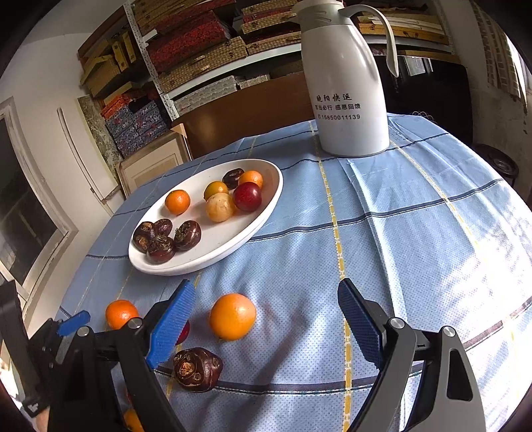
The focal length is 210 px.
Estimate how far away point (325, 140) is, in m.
0.345
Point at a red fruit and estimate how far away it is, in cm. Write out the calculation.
Location: (246, 195)
Endpoints: (247, 182), (247, 211)
Apparent span = 211 - 182 = 29 px
Physical span ≈ 3.8 cm
Depth = focal length · physical span / apparent span = 210 · 3.8 / 29 = 27.5 cm
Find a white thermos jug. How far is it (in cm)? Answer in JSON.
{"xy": [342, 78], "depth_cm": 23.4}
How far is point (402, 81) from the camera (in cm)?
140.7
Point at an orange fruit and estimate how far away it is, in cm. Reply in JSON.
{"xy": [233, 314], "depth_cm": 14.6}
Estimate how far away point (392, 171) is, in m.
0.254
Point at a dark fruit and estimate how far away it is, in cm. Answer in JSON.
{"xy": [198, 368], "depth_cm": 12.4}
